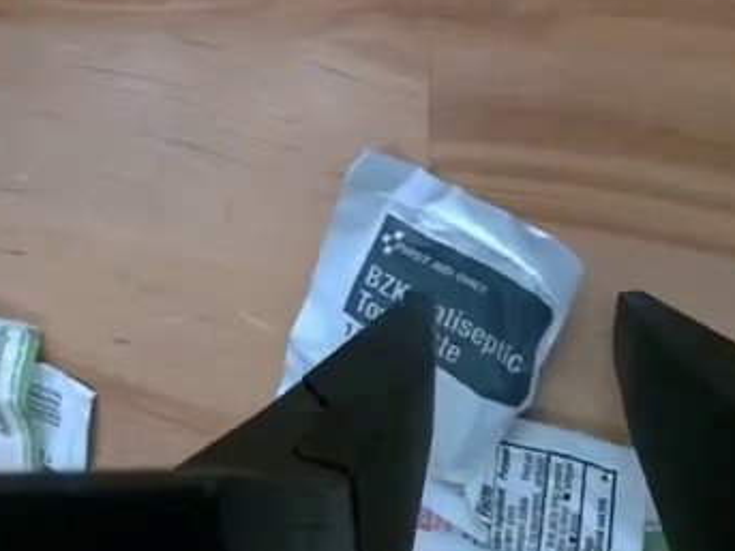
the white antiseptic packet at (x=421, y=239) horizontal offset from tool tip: 0.02 meters to the left
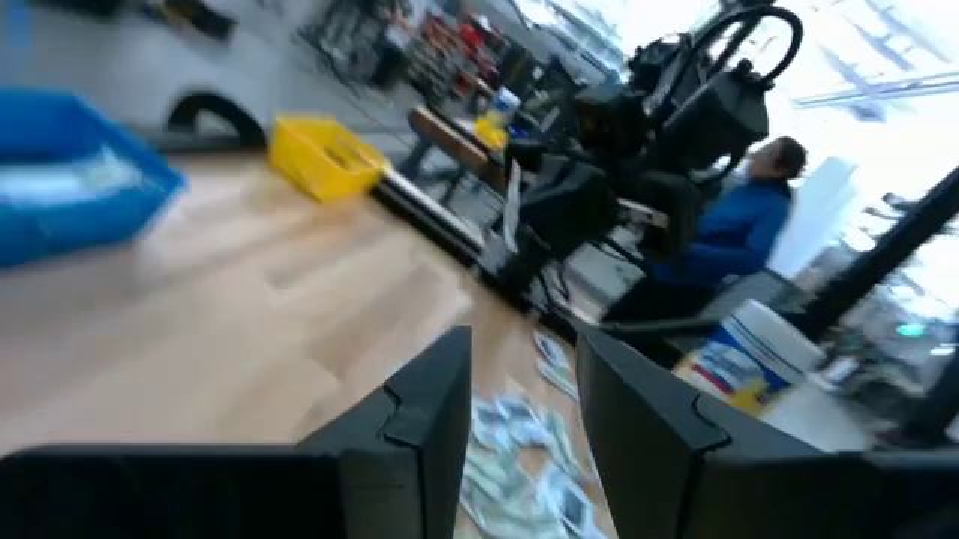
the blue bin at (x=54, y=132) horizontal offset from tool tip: 0.33 meters to the left
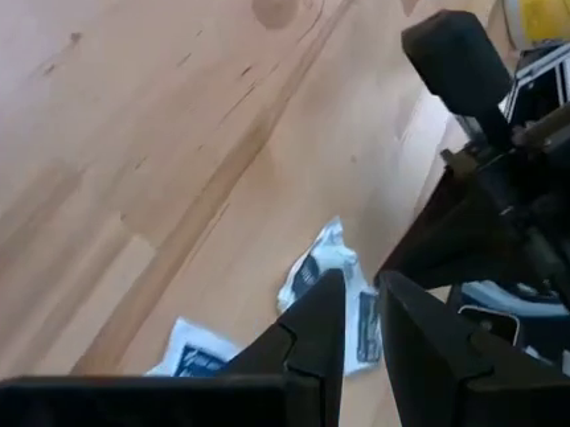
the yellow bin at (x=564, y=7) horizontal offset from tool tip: 0.22 meters to the right
